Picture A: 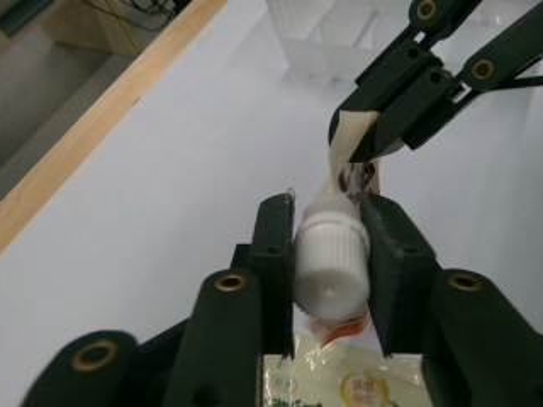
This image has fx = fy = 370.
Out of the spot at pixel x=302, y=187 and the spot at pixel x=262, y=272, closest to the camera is the spot at pixel x=262, y=272.
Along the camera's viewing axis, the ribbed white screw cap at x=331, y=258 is eight centimetres out.
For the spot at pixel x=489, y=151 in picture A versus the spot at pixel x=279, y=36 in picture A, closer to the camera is the spot at pixel x=489, y=151 in picture A.
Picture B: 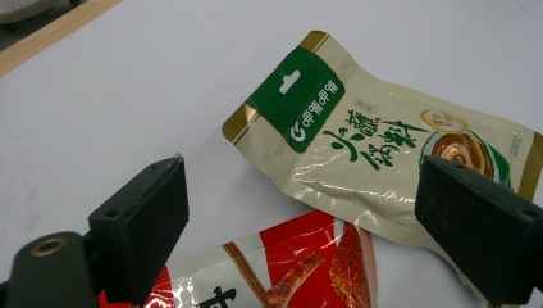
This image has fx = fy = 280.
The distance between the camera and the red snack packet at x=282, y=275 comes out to fourteen centimetres.
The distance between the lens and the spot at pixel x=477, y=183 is seven centimetres.
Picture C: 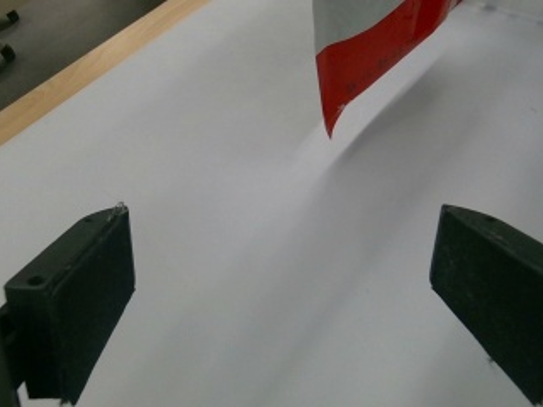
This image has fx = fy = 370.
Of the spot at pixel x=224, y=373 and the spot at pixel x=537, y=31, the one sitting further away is the spot at pixel x=537, y=31.
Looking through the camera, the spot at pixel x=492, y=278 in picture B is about seven centimetres away.
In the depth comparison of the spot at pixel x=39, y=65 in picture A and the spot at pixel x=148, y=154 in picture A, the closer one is the spot at pixel x=148, y=154 in picture A.
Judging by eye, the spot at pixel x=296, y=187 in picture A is thirty-three centimetres from the camera.
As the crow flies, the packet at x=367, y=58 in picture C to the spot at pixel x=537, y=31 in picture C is twenty-two centimetres.
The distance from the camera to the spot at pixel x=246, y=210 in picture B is eighteen centimetres.
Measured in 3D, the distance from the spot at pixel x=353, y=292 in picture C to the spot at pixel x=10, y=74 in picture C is one hundred seventy-seven centimetres.
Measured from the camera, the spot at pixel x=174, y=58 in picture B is twenty-six centimetres away.
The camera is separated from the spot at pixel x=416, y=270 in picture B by fifteen centimetres.
